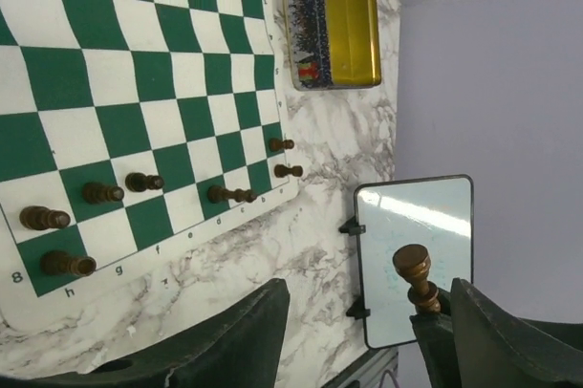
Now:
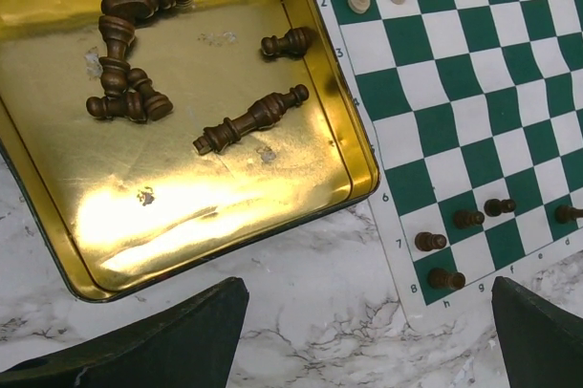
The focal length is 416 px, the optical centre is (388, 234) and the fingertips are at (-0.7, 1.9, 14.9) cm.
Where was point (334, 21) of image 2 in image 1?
out of view
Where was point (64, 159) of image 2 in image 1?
out of view
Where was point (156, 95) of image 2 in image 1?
out of view
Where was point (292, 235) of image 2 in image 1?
out of view
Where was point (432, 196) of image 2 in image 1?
[50, 162]
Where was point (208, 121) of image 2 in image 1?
out of view
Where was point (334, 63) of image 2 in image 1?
out of view
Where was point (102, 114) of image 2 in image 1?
out of view
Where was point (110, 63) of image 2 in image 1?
out of view
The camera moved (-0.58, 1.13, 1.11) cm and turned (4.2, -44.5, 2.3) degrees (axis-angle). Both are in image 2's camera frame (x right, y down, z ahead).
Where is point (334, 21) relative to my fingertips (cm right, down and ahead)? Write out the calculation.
Same point in image 1: out of view, so can't triangulate
Estimated depth ≈ 29.9 cm
Right of the camera ≈ -3.9 cm
Down from the camera ≈ -15.5 cm
Offset = (right, down, depth) - fingertips = (-3.9, -15.5, 29.9) - (-0.7, 1.9, 14.9) = (-3.2, -17.4, 15.0) cm
If I closed now, would that point be between the fingertips? no
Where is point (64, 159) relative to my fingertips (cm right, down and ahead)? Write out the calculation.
Same point in image 1: out of view, so can't triangulate
Estimated depth ≈ 22.7 cm
Right of the camera ≈ -18.0 cm
Down from the camera ≈ -4.2 cm
Offset = (right, down, depth) - fingertips = (-18.0, -4.2, 22.7) - (-0.7, 1.9, 14.9) = (-17.3, -6.1, 7.8) cm
If I closed now, would that point be between the fingertips? no
